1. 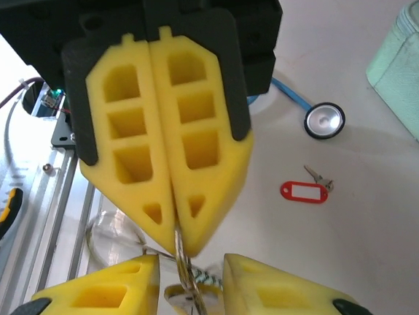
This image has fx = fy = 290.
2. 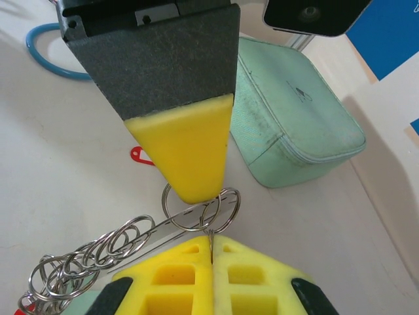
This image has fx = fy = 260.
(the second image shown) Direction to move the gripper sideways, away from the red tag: right.
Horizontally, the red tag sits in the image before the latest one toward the right.
